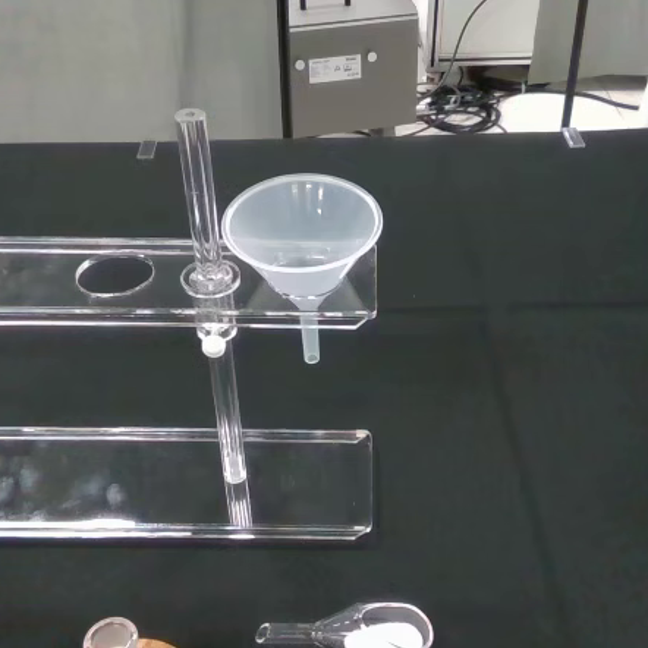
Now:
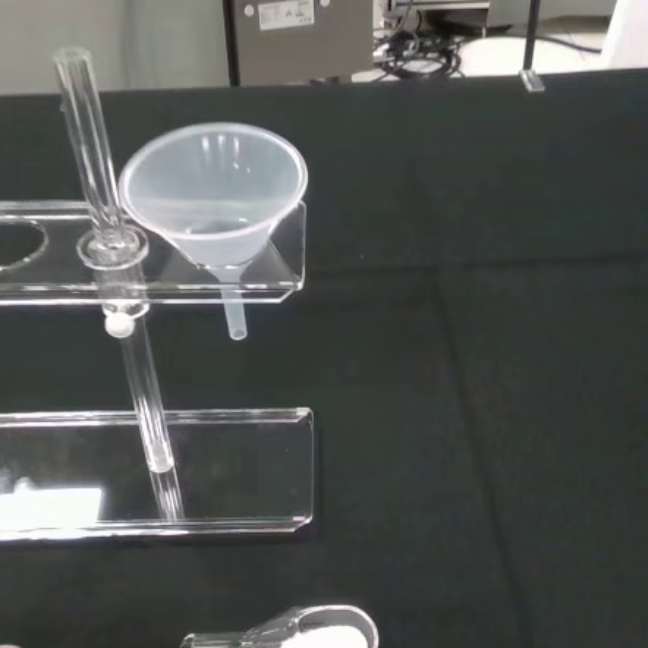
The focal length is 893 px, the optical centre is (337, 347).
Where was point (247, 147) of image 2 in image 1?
[330, 194]
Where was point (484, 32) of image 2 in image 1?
[523, 88]
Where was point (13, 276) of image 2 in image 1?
[126, 301]
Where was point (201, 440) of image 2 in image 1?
[270, 456]
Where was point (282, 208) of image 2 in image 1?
[359, 248]
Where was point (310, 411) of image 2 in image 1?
[368, 433]
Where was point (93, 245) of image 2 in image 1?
[193, 276]
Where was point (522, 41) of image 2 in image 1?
[561, 97]
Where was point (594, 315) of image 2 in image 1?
[631, 354]
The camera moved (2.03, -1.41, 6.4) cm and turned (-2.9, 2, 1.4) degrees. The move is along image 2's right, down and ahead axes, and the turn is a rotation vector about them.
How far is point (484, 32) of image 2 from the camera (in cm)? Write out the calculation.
Match in image 1: (523, 88)
Lens distortion: small
Without the rotation = (523, 88) rotated by (2.9, -2, -1.4) degrees = (486, 36)
Parallax in y = 36 - 32 = 4 px, too small to triangulate
Depth ≈ 231.3 cm
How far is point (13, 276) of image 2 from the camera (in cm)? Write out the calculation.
Match in image 1: (126, 301)
Lens distortion: small
Without the rotation = (126, 301) rotated by (2.9, -2, -1.4) degrees = (90, 261)
Parallax in x = 90 - 13 = 77 px
Pixels from centre = 90 - 337 = -247 px
Depth = (focal length · move right - pixels from centre · move ahead) / parallax = (893 · 2.03 - (-247) · 6.4) / 77 = (1812.79 - (-1580.8)) / 77 = 3393.59 / 77 = 44.1 cm
